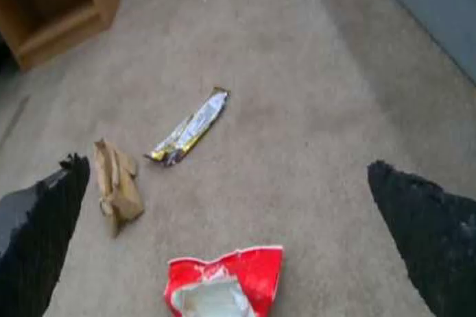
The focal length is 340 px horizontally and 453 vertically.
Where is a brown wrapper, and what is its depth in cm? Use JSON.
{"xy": [116, 187], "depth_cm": 60.3}
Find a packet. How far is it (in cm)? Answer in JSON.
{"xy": [225, 296], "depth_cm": 38.8}
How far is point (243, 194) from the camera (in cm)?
53.8
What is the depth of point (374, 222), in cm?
42.8
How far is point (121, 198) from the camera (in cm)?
57.3
